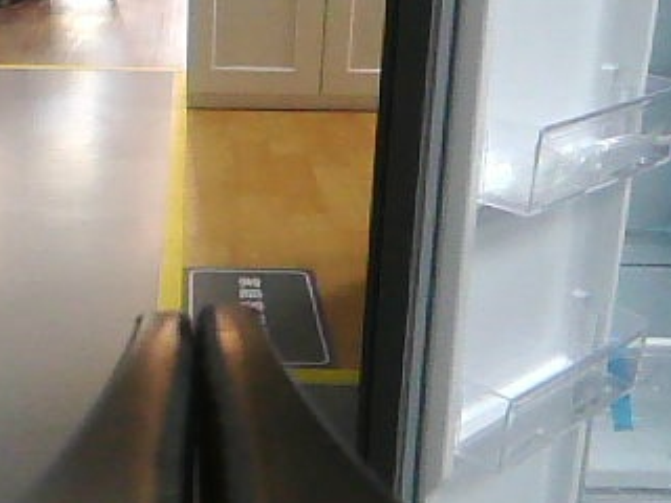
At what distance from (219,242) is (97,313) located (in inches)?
18.70

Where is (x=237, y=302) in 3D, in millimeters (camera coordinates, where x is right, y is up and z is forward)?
(-212, -113, 2285)

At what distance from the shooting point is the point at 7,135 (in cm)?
328.8

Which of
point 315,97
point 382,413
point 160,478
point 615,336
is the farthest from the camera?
point 315,97

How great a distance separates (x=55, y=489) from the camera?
0.081 metres

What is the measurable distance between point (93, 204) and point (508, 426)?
6.165 feet

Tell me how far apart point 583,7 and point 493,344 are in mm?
360

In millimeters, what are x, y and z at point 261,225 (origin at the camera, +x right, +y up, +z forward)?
(-192, 66, 2717)

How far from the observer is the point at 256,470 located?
0.277 feet

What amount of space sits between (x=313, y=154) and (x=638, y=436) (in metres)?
1.920

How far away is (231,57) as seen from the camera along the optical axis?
3.714m

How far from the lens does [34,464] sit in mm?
1706

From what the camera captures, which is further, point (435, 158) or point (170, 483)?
point (435, 158)

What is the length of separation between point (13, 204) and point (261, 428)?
2.788 meters

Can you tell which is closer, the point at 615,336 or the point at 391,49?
the point at 391,49

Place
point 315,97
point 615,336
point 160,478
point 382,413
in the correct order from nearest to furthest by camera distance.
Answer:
1. point 160,478
2. point 382,413
3. point 615,336
4. point 315,97

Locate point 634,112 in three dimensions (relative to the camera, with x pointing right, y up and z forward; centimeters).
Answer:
(28.9, 13.9, 105.9)

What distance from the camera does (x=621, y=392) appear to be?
123.7 centimetres

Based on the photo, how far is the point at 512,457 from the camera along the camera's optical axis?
110.6 cm

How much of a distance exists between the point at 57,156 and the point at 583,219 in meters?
2.256

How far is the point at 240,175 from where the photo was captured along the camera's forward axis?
10.049ft

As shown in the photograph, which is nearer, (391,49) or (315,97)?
(391,49)

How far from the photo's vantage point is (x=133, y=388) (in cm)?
9.7
